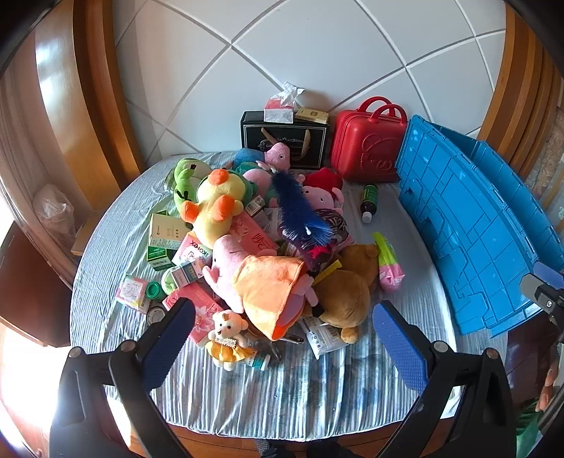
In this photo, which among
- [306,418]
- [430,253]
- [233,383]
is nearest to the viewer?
[306,418]

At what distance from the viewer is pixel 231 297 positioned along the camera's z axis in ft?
1.108

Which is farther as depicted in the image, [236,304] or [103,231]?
[103,231]

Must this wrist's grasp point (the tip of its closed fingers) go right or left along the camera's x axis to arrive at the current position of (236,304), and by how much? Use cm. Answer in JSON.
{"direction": "left", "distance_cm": 7.1}

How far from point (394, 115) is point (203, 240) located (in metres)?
0.673

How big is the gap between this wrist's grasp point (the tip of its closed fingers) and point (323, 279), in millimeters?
239

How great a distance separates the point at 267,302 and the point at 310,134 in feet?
1.741

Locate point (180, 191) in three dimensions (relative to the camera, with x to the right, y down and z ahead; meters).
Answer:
(-0.245, -0.119, 0.478)

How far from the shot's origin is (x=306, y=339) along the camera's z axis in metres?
0.394

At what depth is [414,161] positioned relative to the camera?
1.574 feet

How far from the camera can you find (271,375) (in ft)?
1.153

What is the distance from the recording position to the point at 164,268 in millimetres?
483

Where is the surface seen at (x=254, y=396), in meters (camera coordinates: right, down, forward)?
(-0.049, 0.289, 0.323)

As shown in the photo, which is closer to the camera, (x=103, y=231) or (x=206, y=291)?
(x=206, y=291)

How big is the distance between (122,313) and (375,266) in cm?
58.5

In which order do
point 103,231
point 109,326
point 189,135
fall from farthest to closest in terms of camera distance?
point 189,135, point 103,231, point 109,326

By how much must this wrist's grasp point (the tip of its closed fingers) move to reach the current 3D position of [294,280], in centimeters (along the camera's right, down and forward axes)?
(1.8, 2.2, 16.9)

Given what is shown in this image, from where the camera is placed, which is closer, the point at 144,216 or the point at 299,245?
the point at 299,245

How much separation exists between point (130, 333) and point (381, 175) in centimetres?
84.2

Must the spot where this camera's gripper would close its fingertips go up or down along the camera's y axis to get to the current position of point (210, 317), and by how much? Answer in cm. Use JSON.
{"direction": "down", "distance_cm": 10.7}

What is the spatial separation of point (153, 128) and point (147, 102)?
140 millimetres

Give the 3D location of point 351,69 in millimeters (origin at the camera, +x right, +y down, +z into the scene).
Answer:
(225, -550, 510)

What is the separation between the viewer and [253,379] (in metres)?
0.346

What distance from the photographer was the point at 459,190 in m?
0.343

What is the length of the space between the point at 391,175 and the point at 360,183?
0.114 m

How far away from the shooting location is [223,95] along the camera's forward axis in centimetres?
65.0

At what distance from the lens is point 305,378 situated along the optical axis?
344mm
